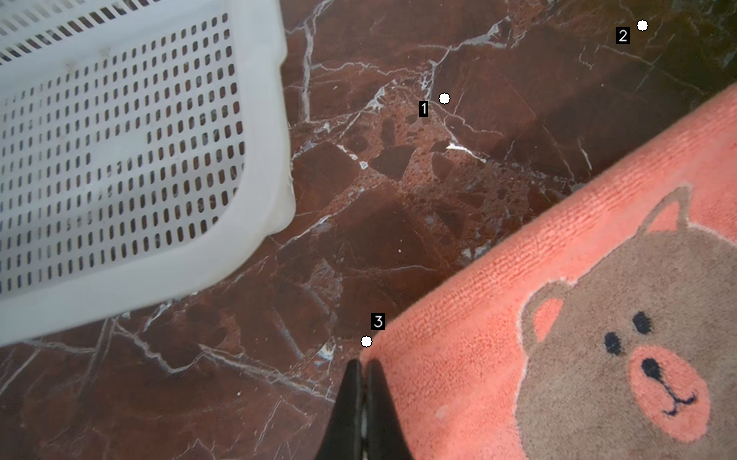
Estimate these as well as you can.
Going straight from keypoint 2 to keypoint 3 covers 26.5 centimetres.
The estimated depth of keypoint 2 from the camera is 17.0 centimetres.
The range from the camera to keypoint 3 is 16.6 centimetres.
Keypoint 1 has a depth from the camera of 18.2 centimetres.
